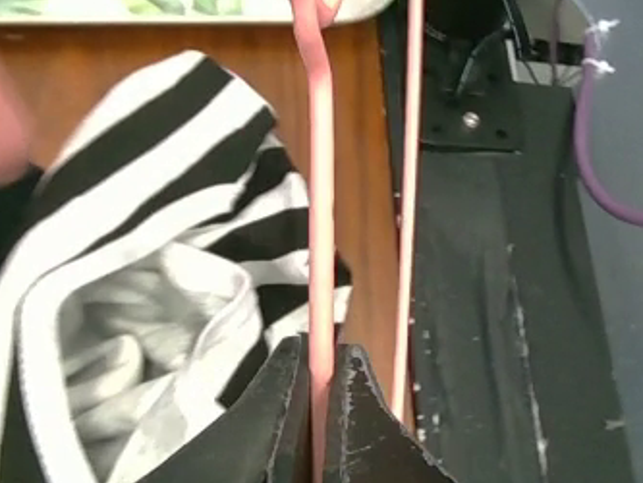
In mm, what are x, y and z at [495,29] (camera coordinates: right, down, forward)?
(103, -125, 438)

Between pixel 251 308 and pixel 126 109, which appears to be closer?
pixel 251 308

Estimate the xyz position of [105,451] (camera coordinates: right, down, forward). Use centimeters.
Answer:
(-7.7, 7.5, 27.4)

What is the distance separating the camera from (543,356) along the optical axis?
388 millimetres

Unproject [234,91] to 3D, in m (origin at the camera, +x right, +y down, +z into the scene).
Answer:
(-0.041, -0.072, 0.366)

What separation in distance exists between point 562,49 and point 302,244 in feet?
0.822

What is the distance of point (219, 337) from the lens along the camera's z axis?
11.29 inches

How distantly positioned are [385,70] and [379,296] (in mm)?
144

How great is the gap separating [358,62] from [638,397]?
246 mm

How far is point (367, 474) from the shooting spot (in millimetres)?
82

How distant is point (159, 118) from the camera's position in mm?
342

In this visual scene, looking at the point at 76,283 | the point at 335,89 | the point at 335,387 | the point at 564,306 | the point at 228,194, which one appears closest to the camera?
the point at 335,387

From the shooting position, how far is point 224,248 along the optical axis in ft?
1.074

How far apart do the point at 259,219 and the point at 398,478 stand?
0.853 feet

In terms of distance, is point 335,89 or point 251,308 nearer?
point 251,308

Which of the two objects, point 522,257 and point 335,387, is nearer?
point 335,387

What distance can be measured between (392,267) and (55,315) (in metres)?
0.194

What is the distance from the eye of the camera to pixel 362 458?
0.286 ft

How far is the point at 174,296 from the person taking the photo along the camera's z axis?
1.027 feet

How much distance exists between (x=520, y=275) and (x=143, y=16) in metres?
0.248

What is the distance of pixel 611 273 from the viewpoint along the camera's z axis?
0.416 meters

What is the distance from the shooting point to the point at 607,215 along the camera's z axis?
1.421 feet

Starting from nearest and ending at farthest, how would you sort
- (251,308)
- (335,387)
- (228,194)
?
(335,387) < (251,308) < (228,194)
